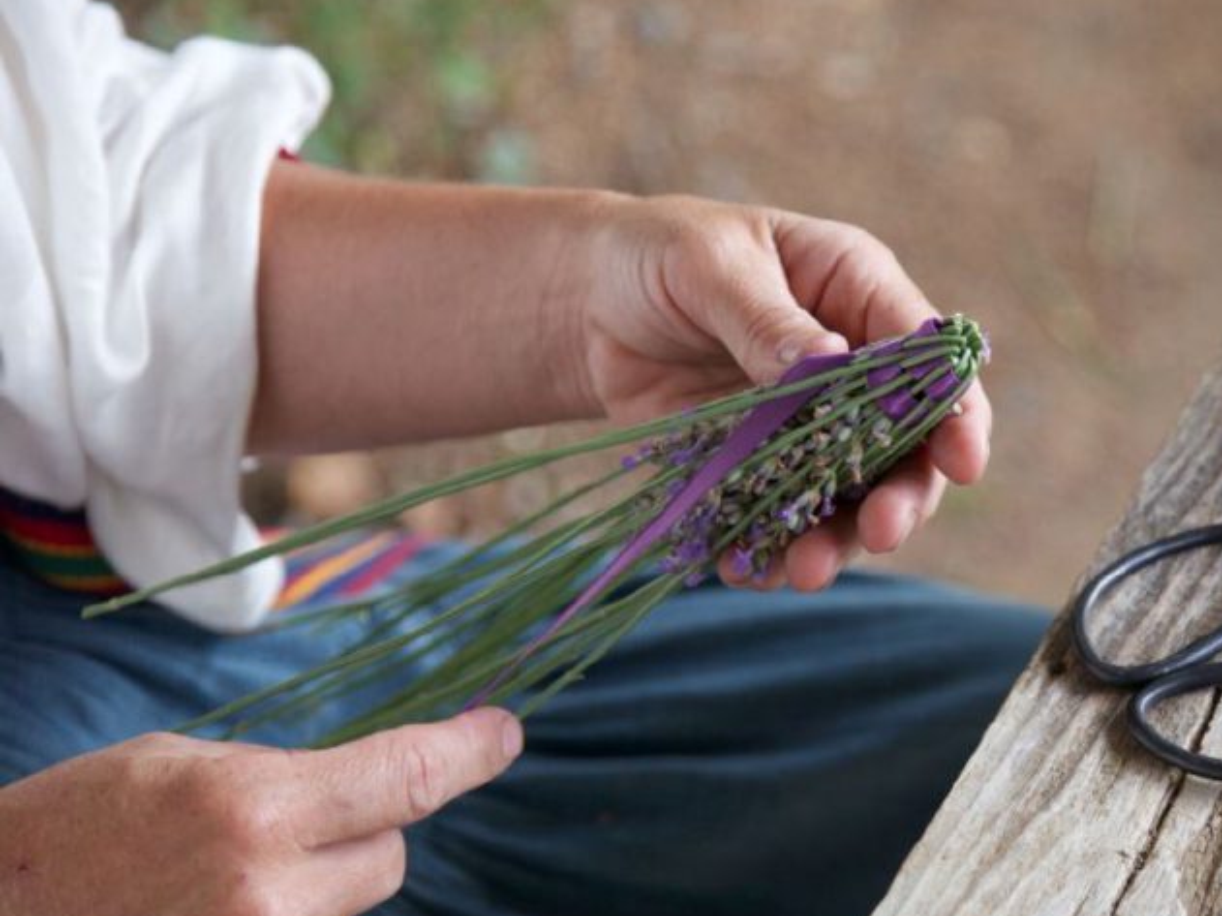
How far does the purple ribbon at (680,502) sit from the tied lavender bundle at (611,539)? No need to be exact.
2 cm or so.
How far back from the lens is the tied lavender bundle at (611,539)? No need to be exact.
Around 71 cm.
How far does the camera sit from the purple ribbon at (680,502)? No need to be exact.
The purple ribbon at (680,502) sits about 70 cm away.
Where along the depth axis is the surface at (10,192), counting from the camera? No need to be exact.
I'd say 76 cm.
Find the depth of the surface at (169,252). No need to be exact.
That's 80 cm.
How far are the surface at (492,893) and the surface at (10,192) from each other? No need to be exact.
Around 24 cm.
